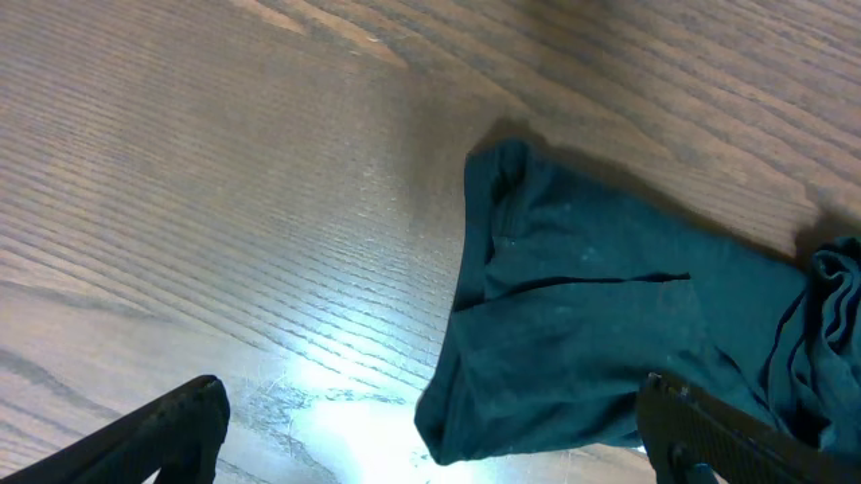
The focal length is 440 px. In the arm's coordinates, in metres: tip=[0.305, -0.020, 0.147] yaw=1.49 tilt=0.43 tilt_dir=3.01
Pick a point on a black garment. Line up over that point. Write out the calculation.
Black garment: pixel (608, 295)
Spot straight below the gripper: (426, 295)
Gap right in the image ≈ 0.103 m
Gap up in the image ≈ 0.001 m
Image right, in the arm's axes = (cos(yaw), sin(yaw)) = (cos(1.49), sin(1.49)) = (0.081, 0.997)
Image up, in the arm's axes = (-sin(yaw), cos(yaw)) = (-0.997, 0.081)
Move = gap right × image right + gap up × image up = 0.103 × (0.081, 0.997) + 0.001 × (-0.997, 0.081) = (0.007, 0.103) m
Target = tip + move = (0.305, -0.020) + (0.007, 0.103) = (0.312, 0.083) m
Length of the move = √(0.007² + 0.103²) = 0.103 m
Already lined up (within 0.02 m)? 0.103 ≥ 0.02, so no
